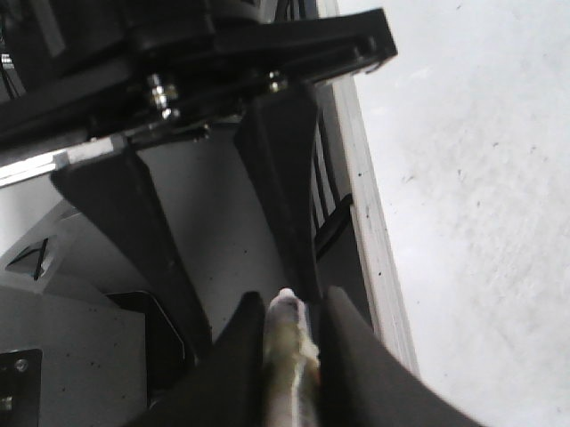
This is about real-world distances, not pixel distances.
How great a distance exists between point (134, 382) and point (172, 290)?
2.445ft

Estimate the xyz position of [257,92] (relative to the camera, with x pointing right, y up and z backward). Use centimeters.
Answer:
(-0.9, 3.4, -13.2)

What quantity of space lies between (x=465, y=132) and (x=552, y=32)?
7.8cm

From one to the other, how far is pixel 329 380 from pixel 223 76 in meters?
0.09

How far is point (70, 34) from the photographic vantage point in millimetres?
112

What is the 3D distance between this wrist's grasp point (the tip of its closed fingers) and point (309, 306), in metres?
0.02

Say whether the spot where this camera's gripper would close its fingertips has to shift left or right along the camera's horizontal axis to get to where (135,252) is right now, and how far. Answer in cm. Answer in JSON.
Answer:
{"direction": "left", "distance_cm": 4.4}

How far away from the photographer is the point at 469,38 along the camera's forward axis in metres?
0.31

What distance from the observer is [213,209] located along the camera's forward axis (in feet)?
3.87

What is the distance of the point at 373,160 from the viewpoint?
331mm

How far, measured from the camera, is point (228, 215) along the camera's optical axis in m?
1.18

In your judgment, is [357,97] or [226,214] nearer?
[357,97]

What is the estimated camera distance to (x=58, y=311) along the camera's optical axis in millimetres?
565

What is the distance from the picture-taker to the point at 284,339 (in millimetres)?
101

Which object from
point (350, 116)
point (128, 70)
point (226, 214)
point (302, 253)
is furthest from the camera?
point (226, 214)

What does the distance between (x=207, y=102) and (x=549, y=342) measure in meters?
0.22

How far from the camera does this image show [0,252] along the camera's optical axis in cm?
40.3

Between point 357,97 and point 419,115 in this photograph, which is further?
point 357,97

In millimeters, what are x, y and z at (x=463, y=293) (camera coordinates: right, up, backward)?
(105, -54, -264)

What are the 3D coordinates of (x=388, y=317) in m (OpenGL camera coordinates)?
(0.065, -0.074, -0.285)

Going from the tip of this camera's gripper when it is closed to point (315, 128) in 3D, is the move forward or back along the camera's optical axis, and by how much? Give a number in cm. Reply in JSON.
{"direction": "forward", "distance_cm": 1.9}

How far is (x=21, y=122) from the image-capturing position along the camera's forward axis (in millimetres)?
116

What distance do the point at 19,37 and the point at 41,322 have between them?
1.596 feet

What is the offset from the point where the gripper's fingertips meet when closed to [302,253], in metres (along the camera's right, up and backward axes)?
(0.004, 0.016, -0.022)

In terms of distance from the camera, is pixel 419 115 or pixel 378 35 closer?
pixel 378 35

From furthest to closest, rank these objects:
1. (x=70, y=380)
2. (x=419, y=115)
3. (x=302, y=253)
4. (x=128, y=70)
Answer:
(x=70, y=380) → (x=419, y=115) → (x=302, y=253) → (x=128, y=70)

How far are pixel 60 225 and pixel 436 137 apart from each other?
361 mm
